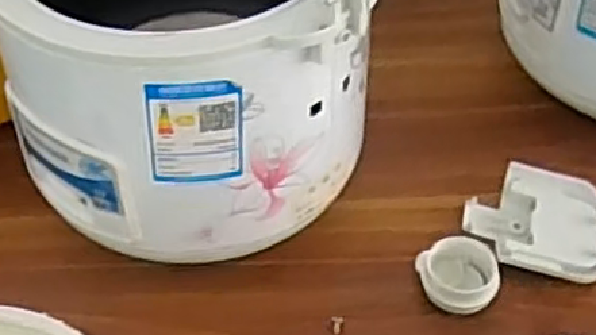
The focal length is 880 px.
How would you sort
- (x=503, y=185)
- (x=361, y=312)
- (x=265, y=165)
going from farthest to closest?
(x=503, y=185) → (x=361, y=312) → (x=265, y=165)

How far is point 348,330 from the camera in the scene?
1.606 feet

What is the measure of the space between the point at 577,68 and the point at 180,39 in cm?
28.8

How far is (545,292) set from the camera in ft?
1.669

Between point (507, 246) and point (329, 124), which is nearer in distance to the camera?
point (329, 124)

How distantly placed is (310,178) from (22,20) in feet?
0.566

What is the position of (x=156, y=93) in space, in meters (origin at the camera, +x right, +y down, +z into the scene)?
(-0.065, -0.034, 0.398)

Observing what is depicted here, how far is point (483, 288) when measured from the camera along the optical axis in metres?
0.498

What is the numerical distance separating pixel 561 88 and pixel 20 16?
0.353m

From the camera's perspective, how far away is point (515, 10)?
1.956 feet

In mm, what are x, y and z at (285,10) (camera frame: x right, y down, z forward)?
(-6, -71, 394)

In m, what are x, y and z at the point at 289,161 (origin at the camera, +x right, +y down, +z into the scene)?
(-0.004, -0.003, 0.457)

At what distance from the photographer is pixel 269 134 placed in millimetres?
435

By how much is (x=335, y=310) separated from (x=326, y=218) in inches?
2.45

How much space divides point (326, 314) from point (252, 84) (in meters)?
0.153

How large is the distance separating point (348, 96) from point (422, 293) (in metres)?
0.123

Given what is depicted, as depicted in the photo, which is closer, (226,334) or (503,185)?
(226,334)

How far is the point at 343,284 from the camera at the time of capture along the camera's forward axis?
1.661 ft

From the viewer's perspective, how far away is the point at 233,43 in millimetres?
393

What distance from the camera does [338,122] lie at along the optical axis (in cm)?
47.0

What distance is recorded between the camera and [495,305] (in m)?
0.503

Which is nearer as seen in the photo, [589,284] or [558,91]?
[589,284]

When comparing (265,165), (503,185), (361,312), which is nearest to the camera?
(265,165)
